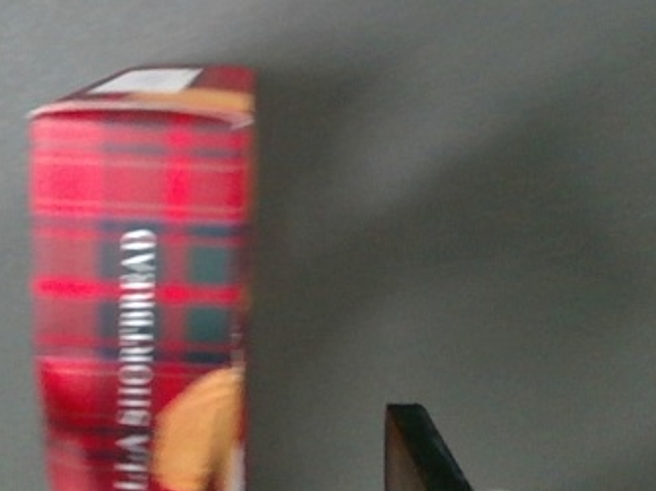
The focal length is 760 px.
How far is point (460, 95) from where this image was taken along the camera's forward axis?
0.791ft

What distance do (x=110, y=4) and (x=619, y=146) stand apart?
164 mm

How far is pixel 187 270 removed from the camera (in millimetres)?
138

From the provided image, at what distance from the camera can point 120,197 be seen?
0.13m

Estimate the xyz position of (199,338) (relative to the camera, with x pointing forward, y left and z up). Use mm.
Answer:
(142, 24, -17)

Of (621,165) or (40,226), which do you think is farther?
(621,165)

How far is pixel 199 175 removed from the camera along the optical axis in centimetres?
13.4

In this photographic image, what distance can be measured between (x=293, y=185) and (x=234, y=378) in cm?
10.4

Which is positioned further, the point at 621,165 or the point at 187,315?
the point at 621,165

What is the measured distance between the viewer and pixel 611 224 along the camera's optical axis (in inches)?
10.18

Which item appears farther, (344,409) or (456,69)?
(344,409)

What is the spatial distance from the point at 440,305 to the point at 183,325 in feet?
0.44

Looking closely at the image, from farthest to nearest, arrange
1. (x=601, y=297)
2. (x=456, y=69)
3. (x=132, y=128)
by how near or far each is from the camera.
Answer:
(x=601, y=297) > (x=456, y=69) > (x=132, y=128)

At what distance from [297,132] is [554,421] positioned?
0.432 ft

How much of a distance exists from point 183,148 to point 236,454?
0.296 ft

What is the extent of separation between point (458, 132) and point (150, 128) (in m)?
0.14

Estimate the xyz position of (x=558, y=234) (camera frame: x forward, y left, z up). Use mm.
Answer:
(258, -72, 4)

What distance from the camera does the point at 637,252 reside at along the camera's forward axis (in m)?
0.26

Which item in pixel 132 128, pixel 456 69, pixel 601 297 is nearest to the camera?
pixel 132 128

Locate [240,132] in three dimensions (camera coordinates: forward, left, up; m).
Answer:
(0.135, 0.016, 0.020)

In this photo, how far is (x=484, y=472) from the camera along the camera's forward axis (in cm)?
27.9

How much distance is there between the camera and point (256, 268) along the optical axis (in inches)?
9.81

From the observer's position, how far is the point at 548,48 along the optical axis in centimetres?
24.0
